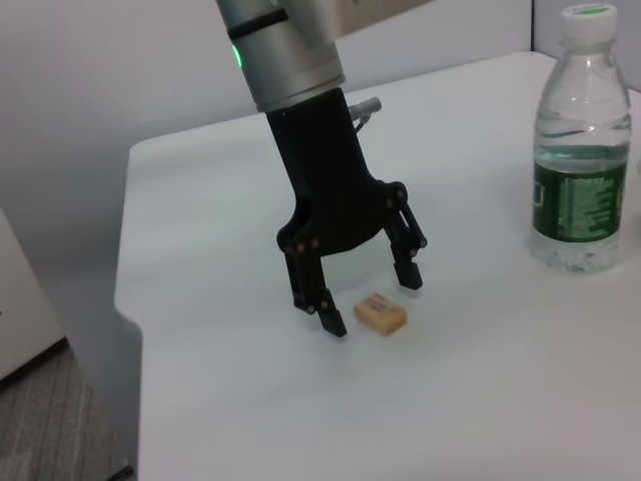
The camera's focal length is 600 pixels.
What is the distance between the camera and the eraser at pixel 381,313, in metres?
0.421 metres.
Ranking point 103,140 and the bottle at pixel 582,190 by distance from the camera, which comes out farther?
Point 103,140.
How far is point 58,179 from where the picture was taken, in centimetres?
84.6 centimetres.
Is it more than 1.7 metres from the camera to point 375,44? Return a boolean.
False
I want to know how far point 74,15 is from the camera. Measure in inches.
29.6 inches.
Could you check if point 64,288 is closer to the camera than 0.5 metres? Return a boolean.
False
